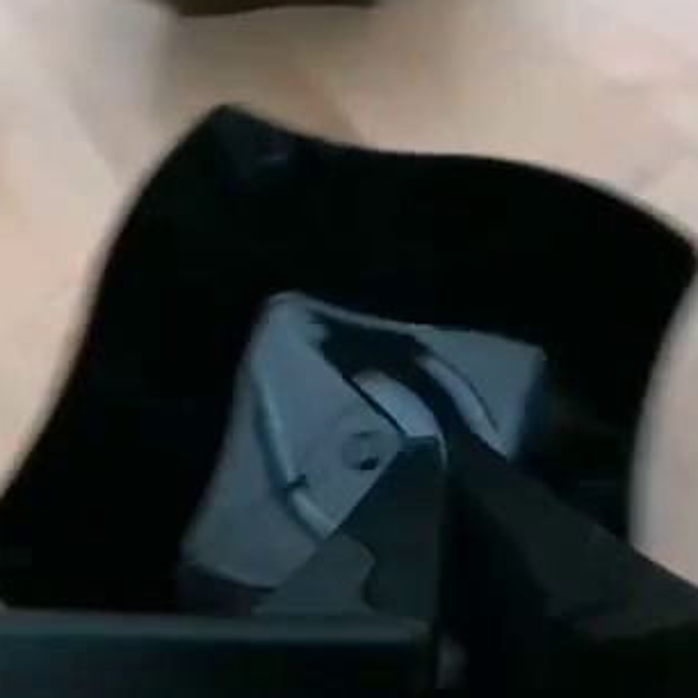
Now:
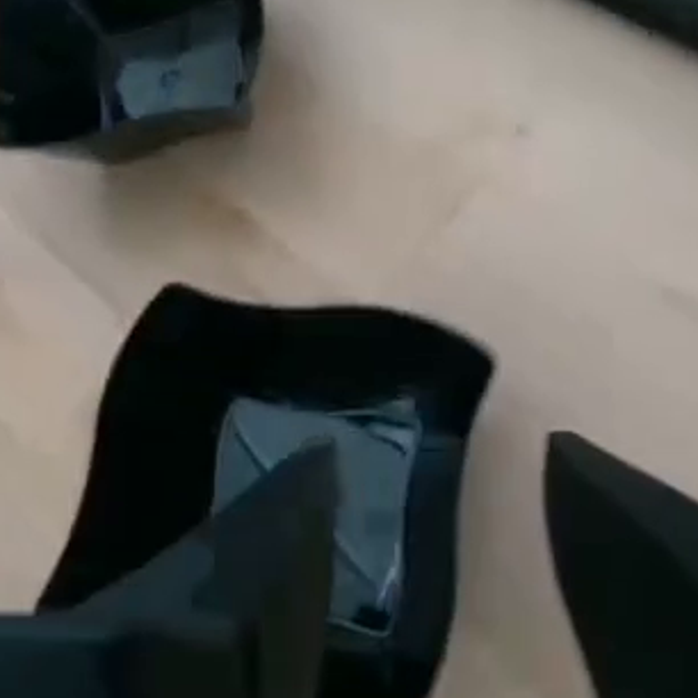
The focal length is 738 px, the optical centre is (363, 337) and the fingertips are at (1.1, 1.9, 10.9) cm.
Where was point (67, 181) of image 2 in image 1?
[119, 24]
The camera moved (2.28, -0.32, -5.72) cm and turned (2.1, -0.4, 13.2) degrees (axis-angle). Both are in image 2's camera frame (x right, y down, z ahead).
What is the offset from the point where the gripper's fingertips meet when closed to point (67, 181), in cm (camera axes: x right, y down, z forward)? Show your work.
Match in image 1: (119, 24)
Lens distortion: small
Without the rotation = (119, 24) rotated by (-2.1, 0.4, -13.2) degrees = (67, 118)
Shift in y = 118 - 181 = -63 px
Pixels from centre = 118 - 337 = -219 px
Depth = (focal length * move down - pixels from centre * move ahead) / shift = (738 * (-0.32) - (-219) * (-5.72)) / (-63) = (-236.16 - 1252.68) / (-63) = -1488.84 / (-63) = 23.6 cm
Right of the camera = (x - centre x) * depth / focal length = (67 - 363) * 23.6 / 738 = -9.5 cm
Down from the camera = (y - centre y) * depth / focal length = (181 - 337) * 23.6 / 738 = -5.0 cm
From the fingertips = (right, down, depth) - fingertips = (-9.5, -5.0, 23.6) - (1.1, 1.9, 10.9) = (-10.6, -6.9, 12.7) cm
Would the fingertips close on that exact spot? no
